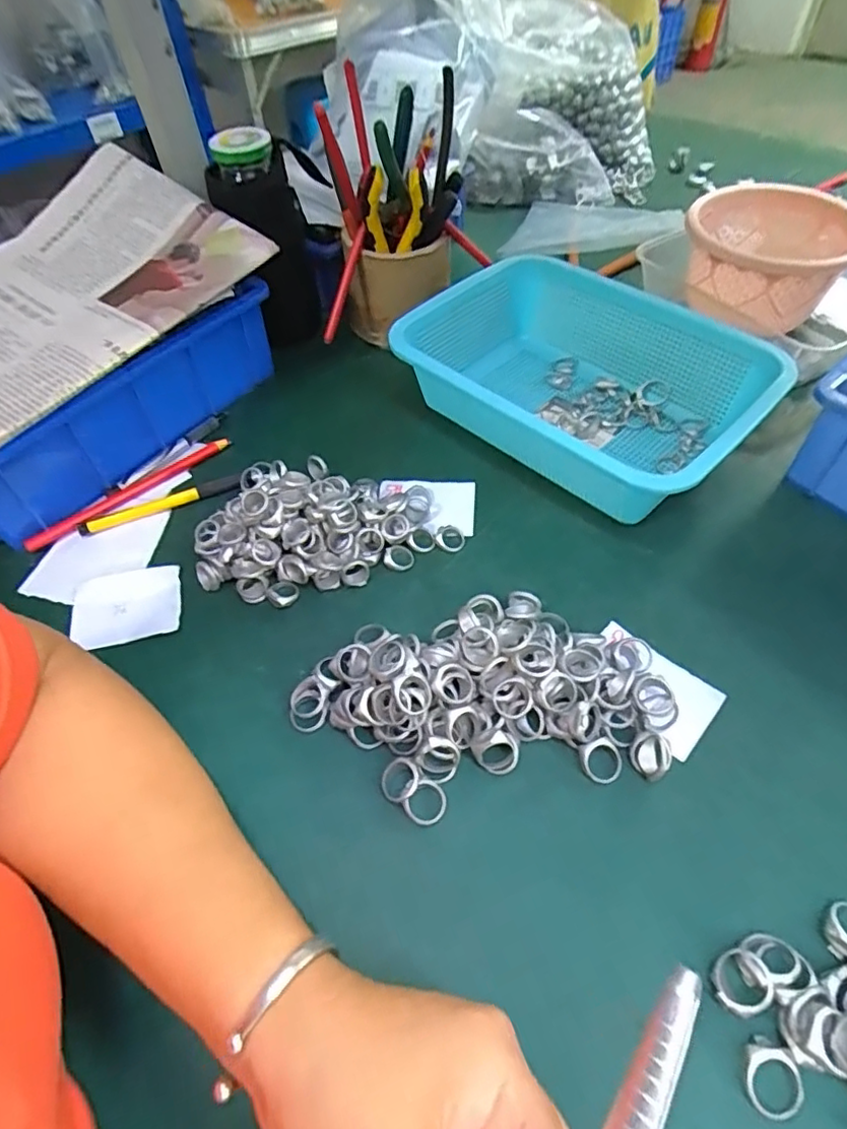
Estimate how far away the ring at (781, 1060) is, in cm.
24.8
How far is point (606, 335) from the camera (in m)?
0.447
